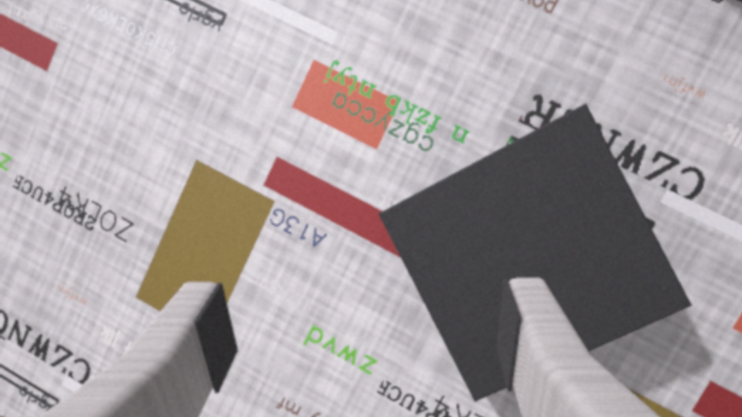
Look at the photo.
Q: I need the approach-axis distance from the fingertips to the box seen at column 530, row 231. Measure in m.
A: 0.045
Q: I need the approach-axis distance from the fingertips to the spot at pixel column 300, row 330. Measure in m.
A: 0.059
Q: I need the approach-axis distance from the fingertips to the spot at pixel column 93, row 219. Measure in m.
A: 0.089
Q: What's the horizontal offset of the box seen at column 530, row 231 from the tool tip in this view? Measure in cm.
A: 5.1 to the right
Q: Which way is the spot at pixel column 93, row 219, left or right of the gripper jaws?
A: left
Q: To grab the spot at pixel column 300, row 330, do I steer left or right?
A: left
